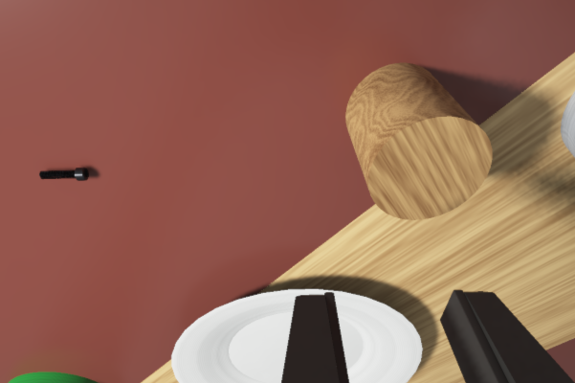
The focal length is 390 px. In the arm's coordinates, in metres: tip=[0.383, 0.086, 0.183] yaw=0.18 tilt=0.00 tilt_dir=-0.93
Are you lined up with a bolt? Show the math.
Bolt: at (66, 174)
Where the gripper would land: (333, 120)
Error right in the image ~ -0.122 m
Error up in the image ~ -0.024 m
Image right, in the arm's axes = (cos(yaw), sin(yaw)) = (cos(0.18), sin(0.18)) = (0.984, 0.179)
Image up, in the arm's axes = (-sin(yaw), cos(yaw)) = (-0.179, 0.984)
Move = error right * image right + error up * image up = -0.122 * (0.984, 0.179) + (-0.024) * (-0.179, 0.984) = (-0.116, -0.045) m
Goal = tip + move = (0.383, 0.086) + (-0.116, -0.045) = (0.267, 0.041) m
Length of the move = sqrt((-0.116)**2 + (-0.045)**2) = 0.124 m
Lined up (within 0.02 m)? 0.124 >= 0.02, so no
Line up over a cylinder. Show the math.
Cylinder: at (415, 143)
Where the gripper would land: (333, 120)
Error right in the image ~ 0.018 m
Error up in the image ~ 0.016 m, ignoring height (the point only appears below the landing spot because of the viewpoint)
Image right, in the arm's axes = (cos(yaw), sin(yaw)) = (cos(0.18), sin(0.18)) = (0.984, 0.179)
Image up, in the arm's axes = (-sin(yaw), cos(yaw)) = (-0.179, 0.984)
Move = error right * image right + error up * image up = 0.018 * (0.984, 0.179) + 0.016 * (-0.179, 0.984) = (0.015, 0.019) m
Goal = tip + move = (0.383, 0.086) + (0.015, 0.019) = (0.398, 0.105) m
Length of the move = sqrt(0.015**2 + 0.019**2) = 0.024 m
Lined up before moving (within 0.02 m)? 0.024 >= 0.02, so no
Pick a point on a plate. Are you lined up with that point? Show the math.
Plate: at (254, 347)
Where the gripper would land: (333, 120)
Error right in the image ~ -0.041 m
Error up in the image ~ -0.171 m
Image right, in the arm's axes = (cos(yaw), sin(yaw)) = (cos(0.18), sin(0.18)) = (0.984, 0.179)
Image up, in the arm's axes = (-sin(yaw), cos(yaw)) = (-0.179, 0.984)
Move = error right * image right + error up * image up = -0.041 * (0.984, 0.179) + (-0.171) * (-0.179, 0.984) = (-0.010, -0.176) m
Goal = tip + move = (0.383, 0.086) + (-0.010, -0.176) = (0.373, -0.090) m
Length of the move = sqrt((-0.010)**2 + (-0.176)**2) = 0.176 m
Lined up (within 0.02 m)? 0.176 >= 0.02, so no
